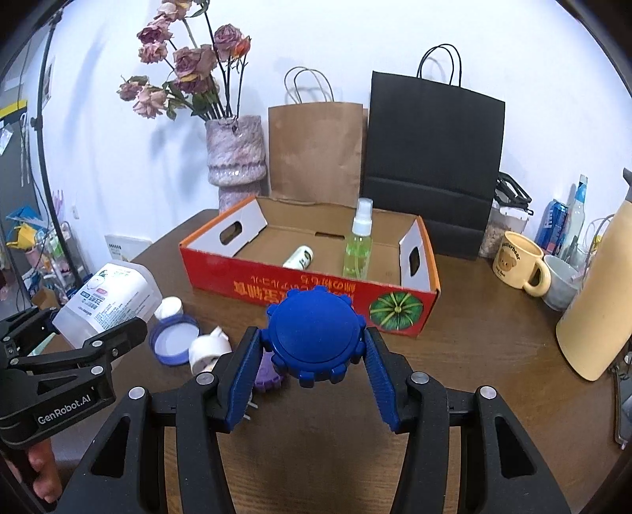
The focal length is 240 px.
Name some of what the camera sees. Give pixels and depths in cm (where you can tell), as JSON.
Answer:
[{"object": "yellow jug", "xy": [597, 304]}, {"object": "green spray bottle", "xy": [358, 245], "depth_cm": 28.3}, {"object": "blue-rimmed lid", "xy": [174, 340], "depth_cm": 24.5}, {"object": "small white bottle", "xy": [299, 256], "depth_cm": 35.0}, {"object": "red cardboard box", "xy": [256, 282], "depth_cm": 28.1}, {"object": "bear mug", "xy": [518, 261], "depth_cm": 31.4}]

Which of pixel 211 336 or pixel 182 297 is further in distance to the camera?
pixel 182 297

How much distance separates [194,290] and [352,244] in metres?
0.234

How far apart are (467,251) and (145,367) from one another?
0.549m

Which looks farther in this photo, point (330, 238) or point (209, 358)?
point (330, 238)

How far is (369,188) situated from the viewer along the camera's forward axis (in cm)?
40.7

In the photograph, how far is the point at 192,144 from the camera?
1.807ft

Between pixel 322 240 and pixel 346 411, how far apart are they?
32.0 centimetres

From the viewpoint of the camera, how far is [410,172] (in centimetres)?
37.4

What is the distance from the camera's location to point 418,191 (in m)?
0.385

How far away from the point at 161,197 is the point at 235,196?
393 millimetres

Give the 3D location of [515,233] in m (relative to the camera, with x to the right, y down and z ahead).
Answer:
(0.409, -0.070, 0.357)

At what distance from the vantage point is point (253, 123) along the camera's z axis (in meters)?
0.414

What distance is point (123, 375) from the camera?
0.634ft

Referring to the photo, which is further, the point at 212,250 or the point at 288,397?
the point at 212,250

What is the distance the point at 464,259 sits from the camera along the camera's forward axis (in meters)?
0.415

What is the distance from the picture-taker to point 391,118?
0.336 meters

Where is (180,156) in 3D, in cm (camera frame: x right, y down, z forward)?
(-38.3, -32.5, 57.6)
